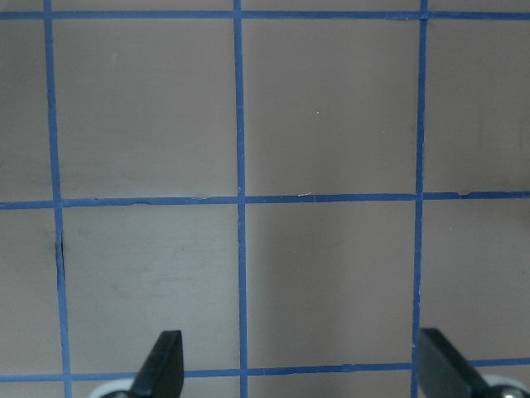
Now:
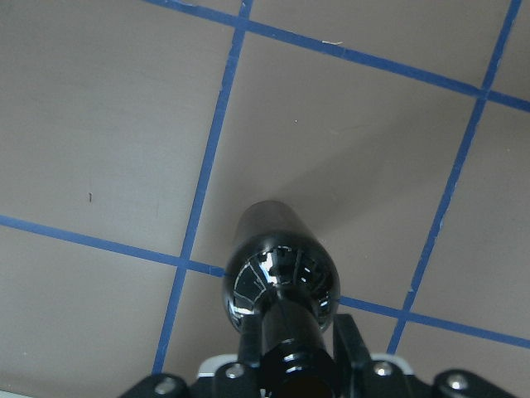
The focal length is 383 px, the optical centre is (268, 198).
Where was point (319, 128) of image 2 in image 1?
[313, 252]
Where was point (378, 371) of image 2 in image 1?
on the gripper
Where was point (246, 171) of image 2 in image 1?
[270, 295]
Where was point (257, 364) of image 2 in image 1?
on the gripper
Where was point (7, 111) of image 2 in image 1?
[98, 301]
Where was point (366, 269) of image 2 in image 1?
[376, 339]
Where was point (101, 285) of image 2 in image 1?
out of view
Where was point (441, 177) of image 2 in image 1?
[409, 260]
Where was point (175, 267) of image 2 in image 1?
[238, 376]
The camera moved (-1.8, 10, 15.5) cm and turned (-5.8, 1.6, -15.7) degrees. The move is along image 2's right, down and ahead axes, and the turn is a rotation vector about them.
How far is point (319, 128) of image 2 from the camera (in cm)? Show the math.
In image 1: (313, 252)
Lens distortion: small
Without the rotation = (313, 252) rotated by (5.8, -1.6, 15.7) degrees = (291, 222)
Disparity in y = 222 − 128 = 94 px
Pixels from centre = 222 − 198 = 24 px
Depth = (focal length × move down − pixels from centre × move ahead) / disparity = (383 × 10 − 24 × 15.5) / 94 = (3830 − 372) / 94 = 3458 / 94 = 36.8 cm
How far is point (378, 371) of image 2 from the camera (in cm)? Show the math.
In image 1: it moves with the camera, so can't triangulate
Depth by eye ≈ 11.2 cm
